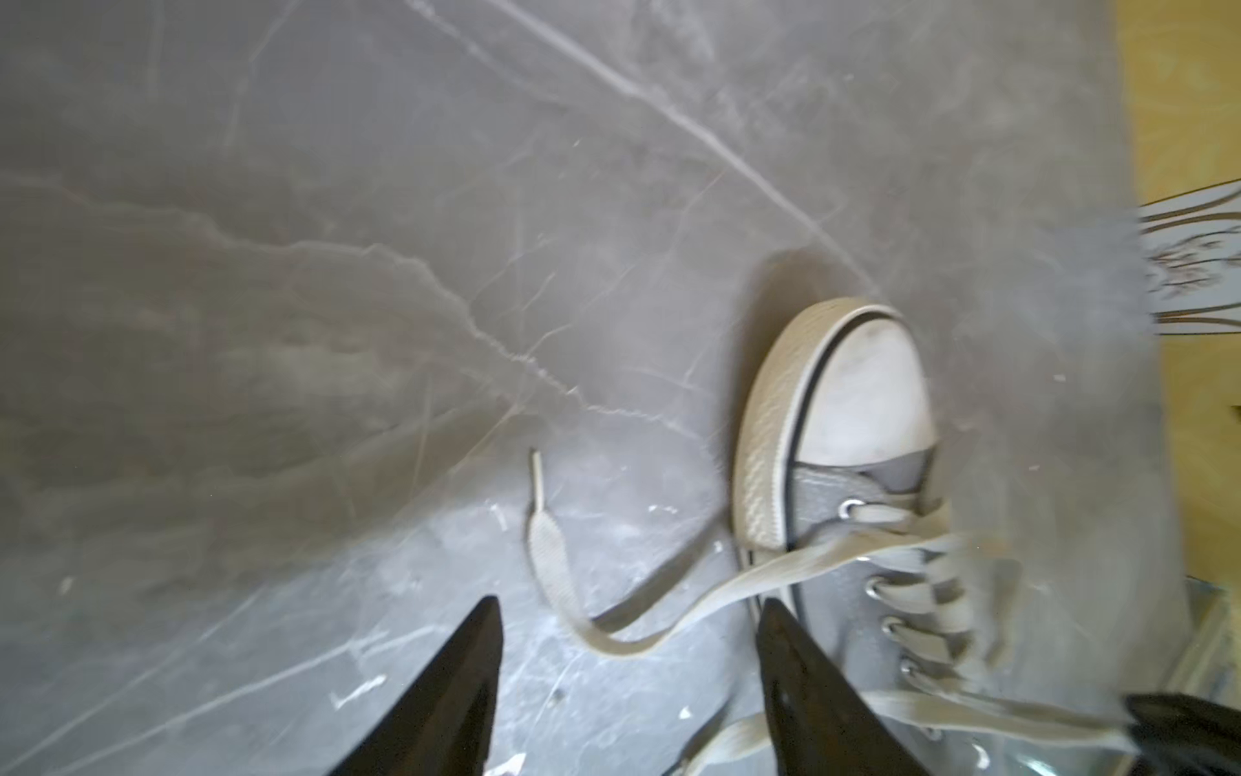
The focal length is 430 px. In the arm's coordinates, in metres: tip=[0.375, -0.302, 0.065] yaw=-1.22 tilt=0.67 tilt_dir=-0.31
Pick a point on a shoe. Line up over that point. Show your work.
Shoe: pixel (847, 545)
Going straight down, the gripper lands at: (549, 541)
Error right in the image ≈ 0.099 m
Error up in the image ≈ -0.004 m
Image right, in the arm's axes = (cos(yaw), sin(yaw)) = (cos(-1.22), sin(-1.22)) = (0.344, -0.939)
Image up, in the arm's axes = (-sin(yaw), cos(yaw)) = (0.939, 0.344)
Move = error right * image right + error up * image up = 0.099 * (0.344, -0.939) + (-0.004) * (0.939, 0.344) = (0.030, -0.094) m
New position = tip + move = (0.375, -0.302) + (0.030, -0.094) = (0.405, -0.396) m
Distance to move = sqrt(0.030^2 + (-0.094)^2) = 0.099 m
Lined up before the move (within 0.02 m)? 0.099 >= 0.02, so no
